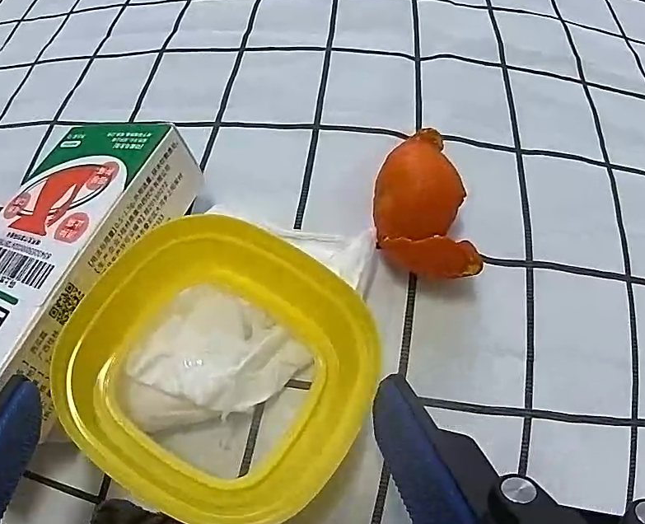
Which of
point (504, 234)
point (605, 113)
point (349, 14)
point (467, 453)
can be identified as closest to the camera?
point (467, 453)

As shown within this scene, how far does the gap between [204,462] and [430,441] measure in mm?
68

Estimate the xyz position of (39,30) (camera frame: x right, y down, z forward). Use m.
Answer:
(-0.158, -0.139, 0.240)

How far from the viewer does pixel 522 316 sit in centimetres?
14.7

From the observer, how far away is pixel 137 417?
0.121m

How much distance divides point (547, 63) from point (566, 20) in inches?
1.75

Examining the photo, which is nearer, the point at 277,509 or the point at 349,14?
the point at 277,509

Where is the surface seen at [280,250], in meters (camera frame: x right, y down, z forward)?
(-0.011, -0.003, 0.133)

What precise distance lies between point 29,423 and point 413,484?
0.267 feet

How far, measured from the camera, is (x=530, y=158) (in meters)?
0.175

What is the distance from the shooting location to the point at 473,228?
0.162m

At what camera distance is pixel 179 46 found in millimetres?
216

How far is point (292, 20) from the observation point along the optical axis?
0.220 metres

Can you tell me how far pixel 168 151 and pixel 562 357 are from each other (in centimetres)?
13.3

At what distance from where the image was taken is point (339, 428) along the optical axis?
0.384 ft

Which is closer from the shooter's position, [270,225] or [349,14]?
[270,225]

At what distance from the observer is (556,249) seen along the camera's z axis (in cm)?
15.7

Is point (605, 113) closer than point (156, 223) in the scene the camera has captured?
No

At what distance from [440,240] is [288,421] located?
0.064m

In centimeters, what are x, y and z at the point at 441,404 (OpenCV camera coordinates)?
(3.4, 3.9, 13.6)

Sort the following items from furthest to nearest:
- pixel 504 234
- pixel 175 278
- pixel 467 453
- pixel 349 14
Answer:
pixel 349 14
pixel 504 234
pixel 175 278
pixel 467 453

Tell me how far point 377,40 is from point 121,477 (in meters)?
0.195

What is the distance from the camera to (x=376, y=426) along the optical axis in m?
0.115
